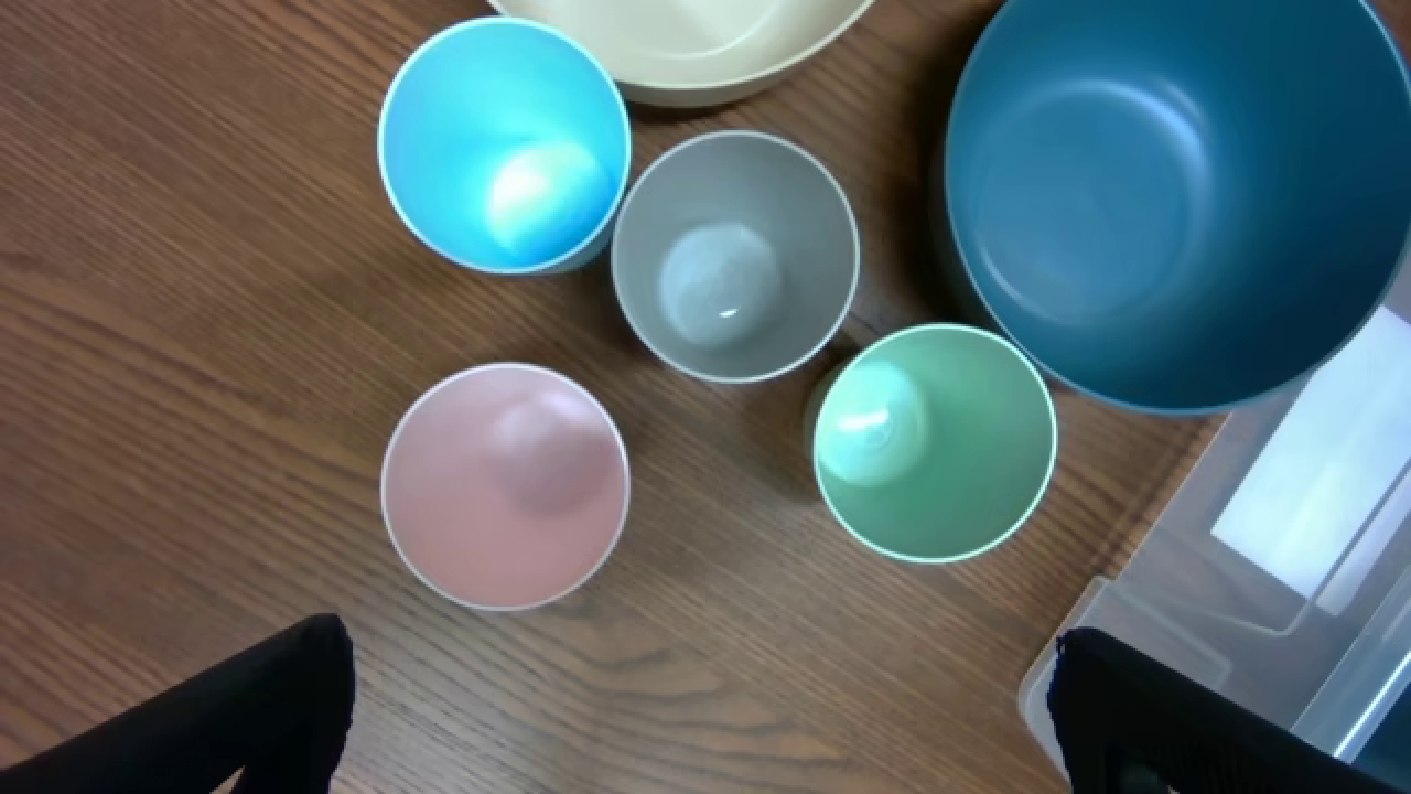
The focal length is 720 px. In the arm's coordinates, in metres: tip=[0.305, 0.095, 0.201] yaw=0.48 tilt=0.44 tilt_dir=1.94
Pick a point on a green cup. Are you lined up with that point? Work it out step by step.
Green cup: at (933, 422)
Going straight down, the gripper lands at: (681, 467)
Offset right in the picture: about 0.106 m
Offset up in the picture: about 0.020 m
Picture right, in the arm's axes = (cos(yaw), sin(yaw)) = (cos(0.48), sin(0.48)) = (0.887, 0.462)
Picture up, in the arm's axes = (-sin(yaw), cos(yaw)) = (-0.462, 0.887)
Move = offset right * picture right + offset up * picture up = 0.106 * (0.887, 0.462) + 0.020 * (-0.462, 0.887) = (0.085, 0.067) m
Goal = tip + move = (0.305, 0.095) + (0.085, 0.067) = (0.390, 0.162) m
Distance to move = sqrt(0.085^2 + 0.067^2) = 0.108 m
Lined up (within 0.02 m)? 0.108 >= 0.02, so no
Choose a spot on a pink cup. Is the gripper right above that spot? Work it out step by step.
Pink cup: at (508, 481)
Going straight down, the gripper lands at: (681, 467)
Offset right in the picture: about -0.071 m
Offset up in the picture: about -0.005 m
Picture right, in the arm's axes = (cos(yaw), sin(yaw)) = (cos(0.48), sin(0.48)) = (0.887, 0.462)
Picture up, in the arm's axes = (-sin(yaw), cos(yaw)) = (-0.462, 0.887)
Move = offset right * picture right + offset up * picture up = -0.071 * (0.887, 0.462) + (-0.005) * (-0.462, 0.887) = (-0.061, -0.037) m
Goal = tip + move = (0.305, 0.095) + (-0.061, -0.037) = (0.244, 0.058) m
Distance to move = sqrt((-0.061)^2 + (-0.037)^2) = 0.071 m
Lined up (within 0.02 m)? 0.071 >= 0.02, so no
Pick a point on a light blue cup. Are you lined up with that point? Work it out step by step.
Light blue cup: at (501, 129)
Going straight down, the gripper lands at: (681, 467)
Offset right in the picture: about -0.071 m
Offset up in the picture: about 0.134 m
Picture right, in the arm's axes = (cos(yaw), sin(yaw)) = (cos(0.48), sin(0.48)) = (0.887, 0.462)
Picture up, in the arm's axes = (-sin(yaw), cos(yaw)) = (-0.462, 0.887)
Move = offset right * picture right + offset up * picture up = -0.071 * (0.887, 0.462) + 0.134 * (-0.462, 0.887) = (-0.125, 0.086) m
Goal = tip + move = (0.305, 0.095) + (-0.125, 0.086) = (0.180, 0.181) m
Distance to move = sqrt((-0.125)^2 + 0.086^2) = 0.152 m
Lined up (within 0.02 m)? 0.152 >= 0.02, so no
